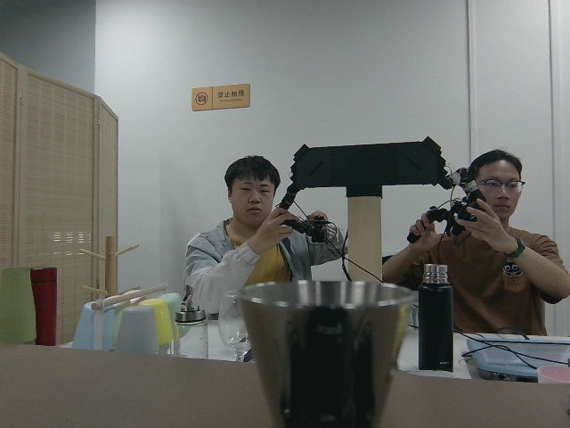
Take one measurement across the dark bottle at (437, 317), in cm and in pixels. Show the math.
True size ≈ 6.5 cm
Edges: (419, 317), (451, 317)
Apparent size = 451 − 419 = 32 px
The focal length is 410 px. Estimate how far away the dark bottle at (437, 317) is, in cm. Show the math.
Distance = focal length × true size / apparent size = 410 × 6.5 / 32 = 83.3 cm
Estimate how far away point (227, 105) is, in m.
2.680
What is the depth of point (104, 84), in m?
2.891
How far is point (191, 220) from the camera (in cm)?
269.0
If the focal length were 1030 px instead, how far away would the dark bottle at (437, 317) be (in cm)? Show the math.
Distance = focal length × true size / apparent size = 1030 × 6.5 / 32 = 209.2 cm
